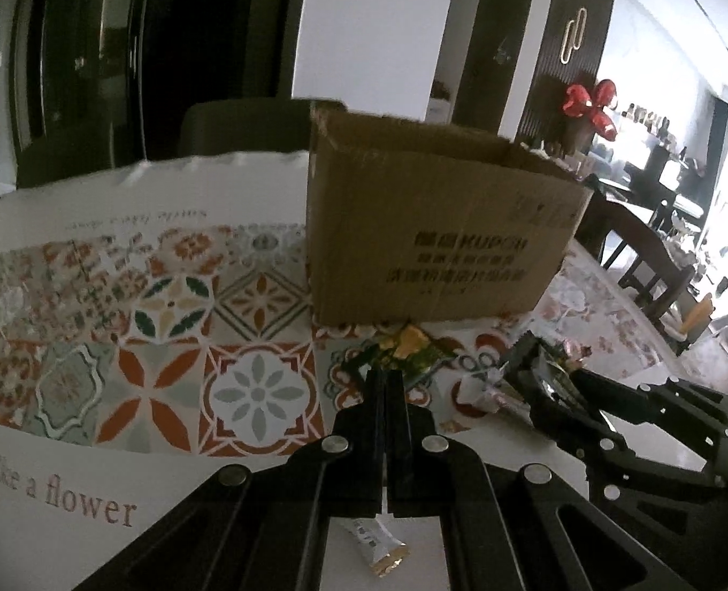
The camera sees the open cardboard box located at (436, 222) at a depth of 22.0 centimeters.
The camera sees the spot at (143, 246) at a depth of 33.5 centimeters.
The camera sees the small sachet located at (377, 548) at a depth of 14.8 centimeters.
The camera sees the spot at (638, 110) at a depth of 190.2 centimeters.
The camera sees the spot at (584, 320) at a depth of 33.1 centimeters.
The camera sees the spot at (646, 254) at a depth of 47.5 centimeters.
